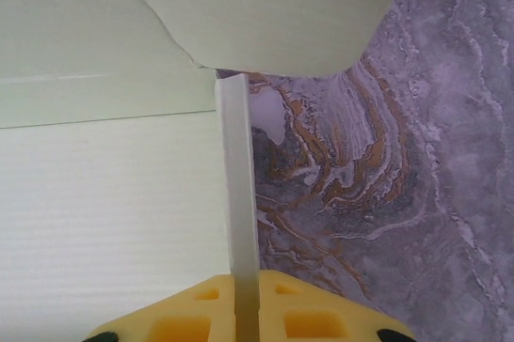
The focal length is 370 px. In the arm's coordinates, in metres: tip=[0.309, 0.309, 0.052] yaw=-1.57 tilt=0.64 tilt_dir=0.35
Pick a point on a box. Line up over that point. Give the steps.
Box: pixel (82, 210)
Going straight down, the gripper lands at: (272, 268)
Gap right in the image: about -0.069 m
Gap up in the image: about 0.022 m
Image right, in the arm's axes = (cos(yaw), sin(yaw)) = (cos(-1.57), sin(-1.57)) = (0.001, -1.000)
Image up, in the arm's axes = (-sin(yaw), cos(yaw)) = (1.000, 0.001)
Move = gap right * image right + gap up * image up = -0.069 * (0.001, -1.000) + 0.022 * (1.000, 0.001) = (0.022, 0.069) m
Target = tip + move = (0.309, 0.309) + (0.022, 0.069) = (0.331, 0.378) m
Distance to move = sqrt(0.022^2 + 0.069^2) = 0.072 m
Lined up before moving (within 0.02 m)? 0.072 >= 0.02, so no
